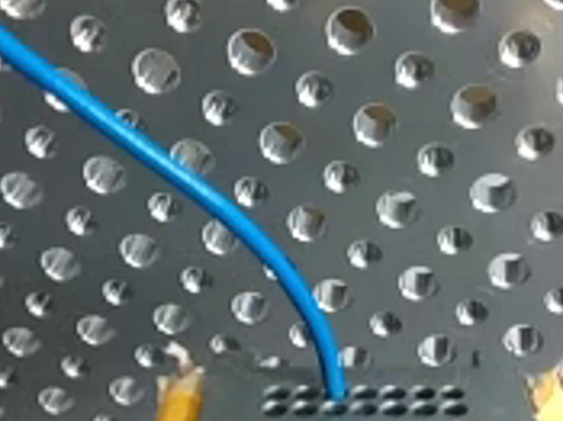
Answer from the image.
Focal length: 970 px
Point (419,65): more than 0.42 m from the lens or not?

nope

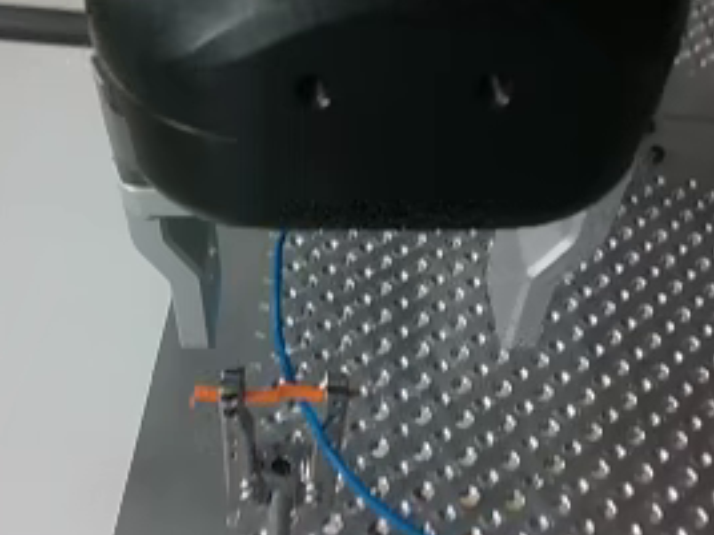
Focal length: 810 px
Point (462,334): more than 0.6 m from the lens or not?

nope

